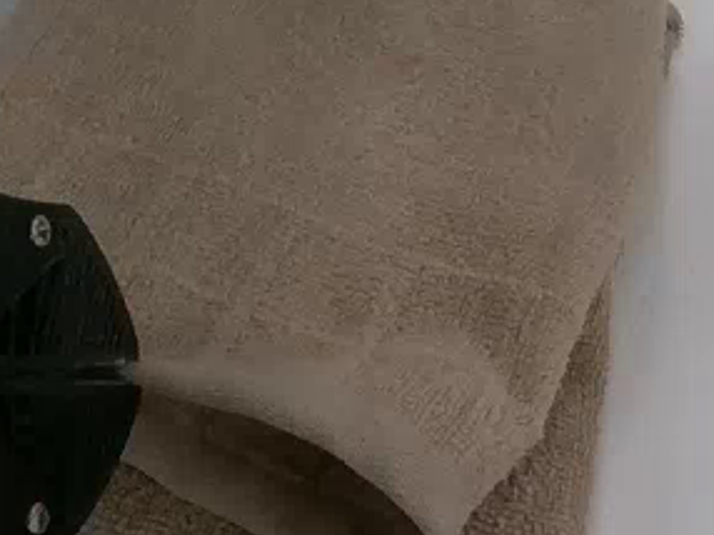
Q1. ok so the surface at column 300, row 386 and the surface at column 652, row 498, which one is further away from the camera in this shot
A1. surface at column 652, row 498

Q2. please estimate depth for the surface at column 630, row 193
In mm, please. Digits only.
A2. 283

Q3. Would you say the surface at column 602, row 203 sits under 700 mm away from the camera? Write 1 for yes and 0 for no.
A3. 1

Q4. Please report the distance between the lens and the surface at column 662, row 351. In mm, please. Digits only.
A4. 280

